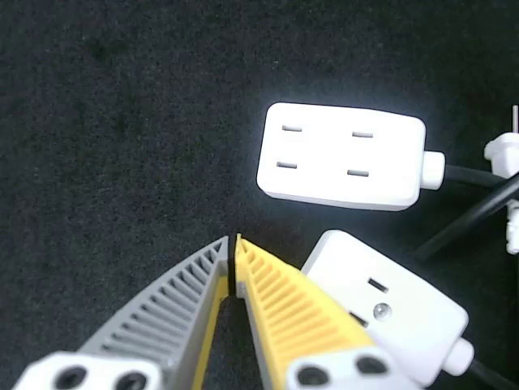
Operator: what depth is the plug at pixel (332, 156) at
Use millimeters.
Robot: 115 millimeters.
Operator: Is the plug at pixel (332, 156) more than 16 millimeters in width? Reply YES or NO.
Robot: YES.
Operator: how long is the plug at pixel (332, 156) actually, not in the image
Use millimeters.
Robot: 57 millimeters.
